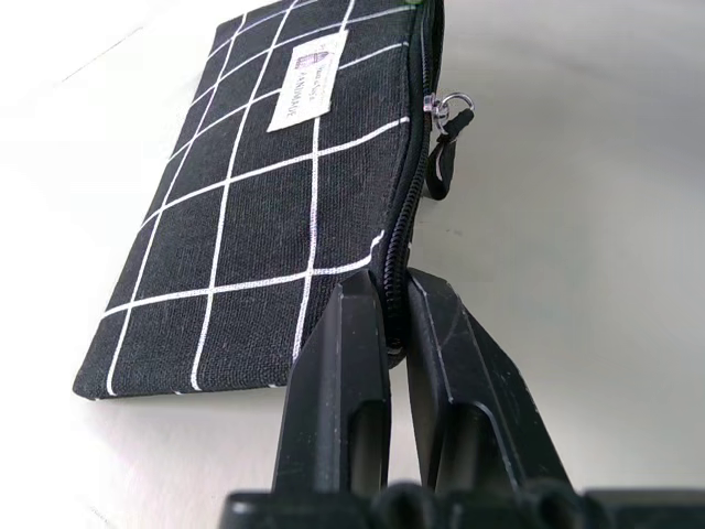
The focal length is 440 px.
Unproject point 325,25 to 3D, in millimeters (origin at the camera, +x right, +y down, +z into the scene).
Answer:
(-12, -102, 184)

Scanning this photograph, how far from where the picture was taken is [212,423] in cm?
14.4

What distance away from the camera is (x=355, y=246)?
11.9 centimetres

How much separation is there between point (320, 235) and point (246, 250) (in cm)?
2.7

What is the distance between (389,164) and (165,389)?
0.099 metres

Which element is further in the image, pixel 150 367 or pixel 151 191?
pixel 151 191

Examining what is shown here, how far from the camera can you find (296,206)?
0.453ft

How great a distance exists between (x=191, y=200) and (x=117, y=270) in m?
0.042

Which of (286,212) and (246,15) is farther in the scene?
(246,15)

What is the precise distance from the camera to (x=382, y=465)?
0.067m

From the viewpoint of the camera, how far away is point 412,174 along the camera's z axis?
11.3 centimetres

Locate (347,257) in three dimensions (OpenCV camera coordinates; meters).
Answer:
(-0.001, -0.002, 0.119)

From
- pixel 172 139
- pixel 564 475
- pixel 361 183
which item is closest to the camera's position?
pixel 564 475

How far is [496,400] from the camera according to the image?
6.2 centimetres

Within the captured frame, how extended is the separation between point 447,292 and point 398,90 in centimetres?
7.7

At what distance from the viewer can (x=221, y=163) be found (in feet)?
0.555

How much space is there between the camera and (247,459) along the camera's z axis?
0.140 metres

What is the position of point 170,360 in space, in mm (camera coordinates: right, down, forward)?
(-58, 31, 139)

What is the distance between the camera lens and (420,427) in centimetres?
7.3

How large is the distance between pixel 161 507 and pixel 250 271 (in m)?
0.078

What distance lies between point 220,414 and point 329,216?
0.077 metres

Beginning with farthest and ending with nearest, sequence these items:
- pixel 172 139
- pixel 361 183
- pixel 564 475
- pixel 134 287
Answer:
pixel 172 139, pixel 134 287, pixel 361 183, pixel 564 475
